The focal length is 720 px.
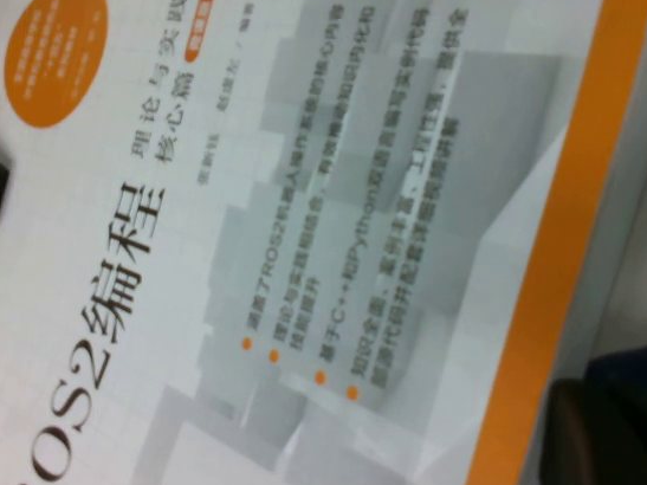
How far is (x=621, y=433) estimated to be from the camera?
3.79 inches

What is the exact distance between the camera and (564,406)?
0.359ft

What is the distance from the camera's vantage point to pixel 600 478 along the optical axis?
0.287ft

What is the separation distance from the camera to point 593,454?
93 millimetres

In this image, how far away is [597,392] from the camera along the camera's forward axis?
10.9cm
